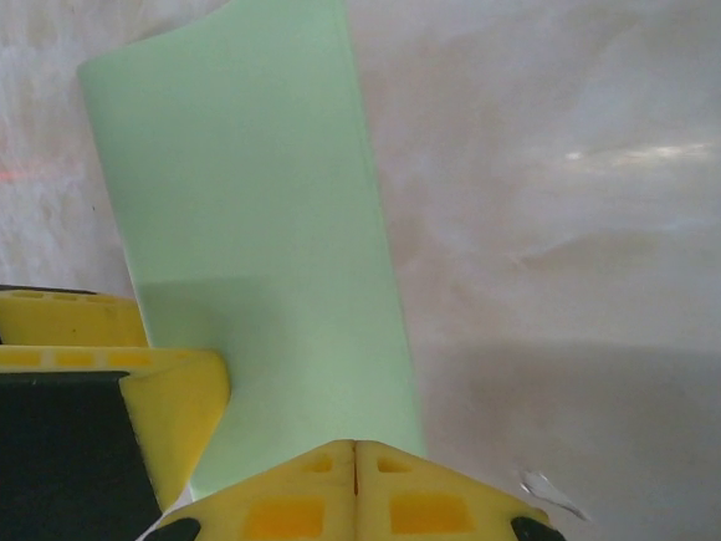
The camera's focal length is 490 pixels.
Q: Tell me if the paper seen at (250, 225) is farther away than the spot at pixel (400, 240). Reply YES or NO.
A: YES
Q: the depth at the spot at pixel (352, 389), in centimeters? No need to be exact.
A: 12
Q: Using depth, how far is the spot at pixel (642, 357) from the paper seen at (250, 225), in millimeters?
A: 96
